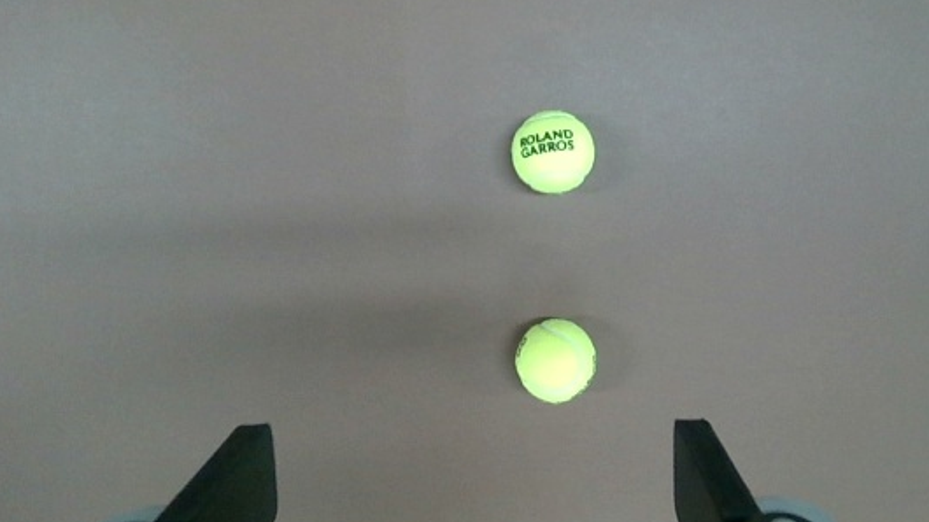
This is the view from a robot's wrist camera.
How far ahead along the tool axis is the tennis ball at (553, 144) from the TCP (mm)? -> 376 mm
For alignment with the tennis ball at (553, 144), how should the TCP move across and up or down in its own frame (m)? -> 0.041 m right / 0.050 m up
